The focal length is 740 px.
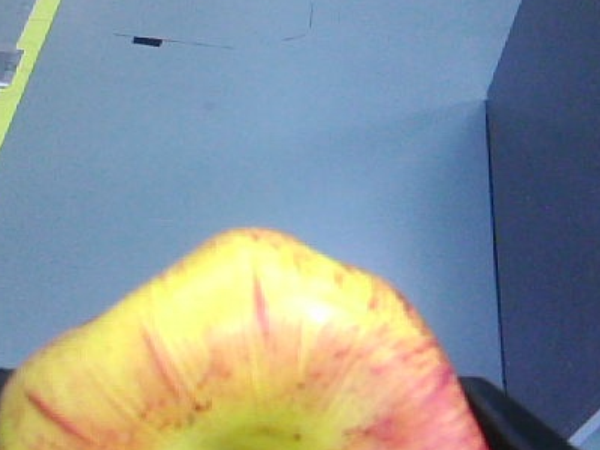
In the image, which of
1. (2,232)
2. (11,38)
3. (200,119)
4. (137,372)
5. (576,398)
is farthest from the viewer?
(11,38)

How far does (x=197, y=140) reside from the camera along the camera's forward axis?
4.774 ft

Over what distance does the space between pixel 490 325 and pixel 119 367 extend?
122.5 cm

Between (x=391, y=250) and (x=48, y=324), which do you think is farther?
(x=391, y=250)

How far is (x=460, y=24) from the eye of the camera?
1.683 metres

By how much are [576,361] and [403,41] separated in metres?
0.915

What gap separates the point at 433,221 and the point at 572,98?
38.9cm

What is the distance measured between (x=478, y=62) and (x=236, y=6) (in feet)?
1.795

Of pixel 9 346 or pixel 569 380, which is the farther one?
pixel 9 346

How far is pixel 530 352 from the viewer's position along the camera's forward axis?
3.634 feet

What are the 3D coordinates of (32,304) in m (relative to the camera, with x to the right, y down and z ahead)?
(-0.454, 0.136, 1.230)

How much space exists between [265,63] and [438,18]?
41.0 centimetres

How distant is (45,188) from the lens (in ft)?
4.497

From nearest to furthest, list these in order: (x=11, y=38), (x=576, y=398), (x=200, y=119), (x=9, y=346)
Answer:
(x=576, y=398), (x=9, y=346), (x=200, y=119), (x=11, y=38)

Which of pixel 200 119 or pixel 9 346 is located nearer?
pixel 9 346

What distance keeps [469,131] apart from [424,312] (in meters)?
0.424

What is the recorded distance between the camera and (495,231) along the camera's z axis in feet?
4.471

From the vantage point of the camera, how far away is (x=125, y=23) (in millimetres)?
1645

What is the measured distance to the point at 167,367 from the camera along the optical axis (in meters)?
0.089

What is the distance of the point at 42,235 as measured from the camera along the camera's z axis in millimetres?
1309

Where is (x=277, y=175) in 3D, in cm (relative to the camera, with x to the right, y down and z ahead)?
(-4.4, -9.5, 141.7)

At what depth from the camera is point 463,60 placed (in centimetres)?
161.8

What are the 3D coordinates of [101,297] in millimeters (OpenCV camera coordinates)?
(-339, 124, 1244)
